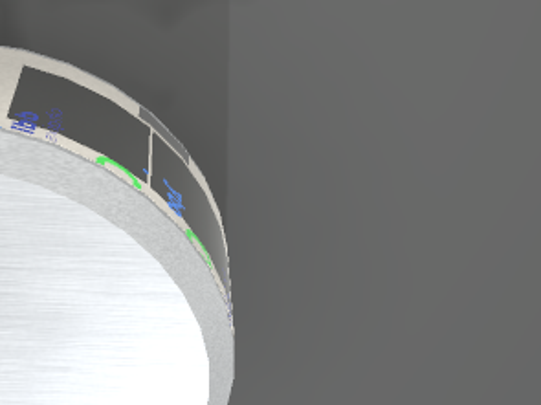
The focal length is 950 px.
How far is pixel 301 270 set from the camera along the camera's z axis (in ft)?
0.586

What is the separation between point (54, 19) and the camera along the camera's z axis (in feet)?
0.490

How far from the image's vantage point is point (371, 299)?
0.603ft

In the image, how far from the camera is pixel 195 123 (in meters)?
0.161

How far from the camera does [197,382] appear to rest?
0.145m

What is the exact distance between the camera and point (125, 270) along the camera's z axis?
0.436 feet
